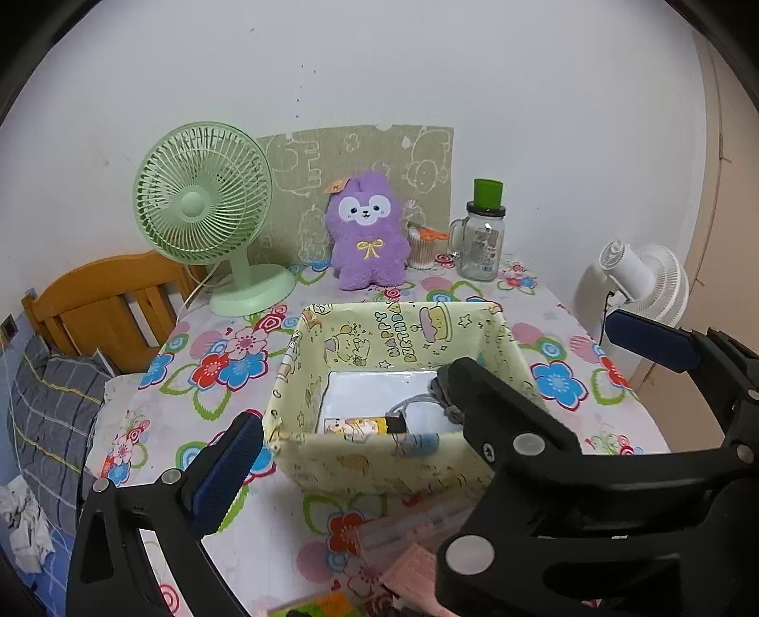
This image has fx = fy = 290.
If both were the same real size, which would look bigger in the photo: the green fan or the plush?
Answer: the green fan
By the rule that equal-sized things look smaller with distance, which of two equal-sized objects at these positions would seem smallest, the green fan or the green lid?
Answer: the green lid
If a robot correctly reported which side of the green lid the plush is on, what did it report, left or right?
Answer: left
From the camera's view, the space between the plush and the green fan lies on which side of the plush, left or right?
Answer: left
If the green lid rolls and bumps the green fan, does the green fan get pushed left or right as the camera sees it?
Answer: left
